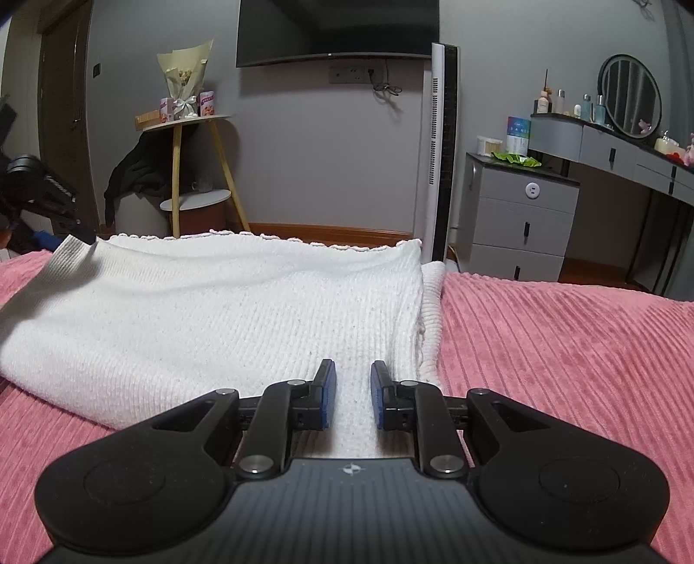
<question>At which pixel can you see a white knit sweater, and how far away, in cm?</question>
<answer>(217, 313), 17.5 cm</answer>
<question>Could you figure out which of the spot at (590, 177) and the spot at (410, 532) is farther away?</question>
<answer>the spot at (590, 177)</answer>
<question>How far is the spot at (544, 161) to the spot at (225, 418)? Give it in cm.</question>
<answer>~138.8 cm</answer>
